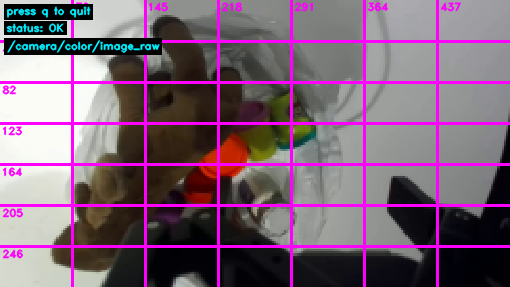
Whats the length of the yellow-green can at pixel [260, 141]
~2.7in.

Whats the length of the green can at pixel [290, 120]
~2.3in.

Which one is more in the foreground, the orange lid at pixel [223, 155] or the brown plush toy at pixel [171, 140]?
The brown plush toy.

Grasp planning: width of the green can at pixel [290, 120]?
~1.6in.

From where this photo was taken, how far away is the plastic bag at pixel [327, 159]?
~12.7in.

